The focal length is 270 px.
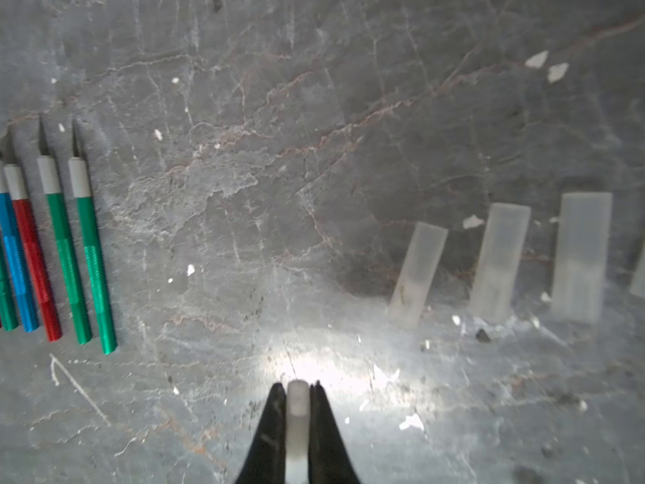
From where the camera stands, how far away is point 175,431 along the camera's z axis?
17.0cm

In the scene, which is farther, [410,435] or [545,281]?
[410,435]

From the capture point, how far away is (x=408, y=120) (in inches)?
4.35

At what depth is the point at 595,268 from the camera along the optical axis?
10.6 cm

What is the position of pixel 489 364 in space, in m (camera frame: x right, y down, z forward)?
(0.069, 0.048, 0.120)

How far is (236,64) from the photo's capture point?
12.1 centimetres

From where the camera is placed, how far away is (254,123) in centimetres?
12.3

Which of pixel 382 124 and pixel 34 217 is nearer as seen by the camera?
pixel 382 124

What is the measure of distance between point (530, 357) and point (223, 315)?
5.57 inches

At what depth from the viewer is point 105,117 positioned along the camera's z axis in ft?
0.460

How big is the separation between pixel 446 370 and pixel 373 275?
50 mm

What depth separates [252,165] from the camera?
0.417 feet

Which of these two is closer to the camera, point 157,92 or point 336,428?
point 336,428

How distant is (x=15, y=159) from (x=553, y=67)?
0.286 m

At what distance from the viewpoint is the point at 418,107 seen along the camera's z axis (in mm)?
109

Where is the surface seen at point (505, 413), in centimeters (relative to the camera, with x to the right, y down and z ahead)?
(7.7, 6.8, 12.3)

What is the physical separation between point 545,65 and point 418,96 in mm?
40

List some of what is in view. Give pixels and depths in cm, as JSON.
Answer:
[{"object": "removed caps", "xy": [499, 261], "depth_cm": 11.1}]
